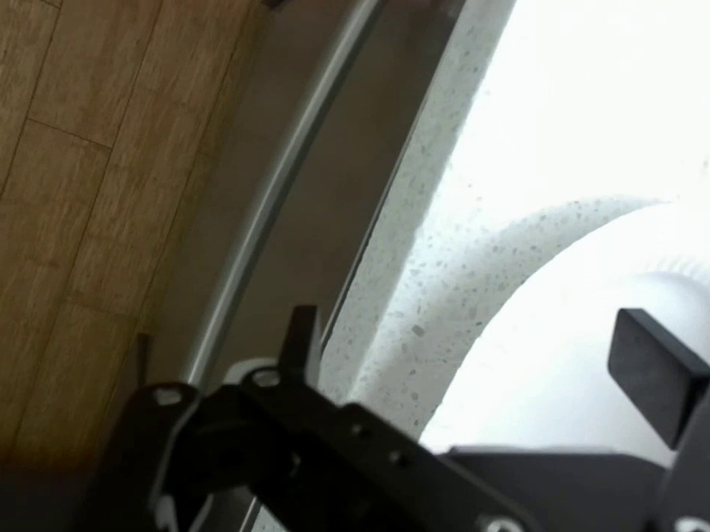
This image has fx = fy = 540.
Q1. Please give distance of point (441, 504) from the plate at (573, 354). No need to be exact.
A1. around 18 cm

Q2. What's the depth of the plate at (573, 354) in this frame? No need to be exact.
A2. around 23 cm

Q3. Give me the range from the camera to point (441, 504). No need to be exact.
A3. around 7 cm

Q4. Check whether the distance from the camera to the bar handle at (285, 177) is below 56 cm.
A4. yes

Q5. depth of point (61, 224)
No need to be exact.
A5. around 91 cm

Q6. How much farther into the scene does point (95, 28) lie than point (317, 156)? No need to be exact.
A6. around 62 cm

Q7. How far back from the lens is point (348, 172)? No need to be exact.
A7. around 23 cm

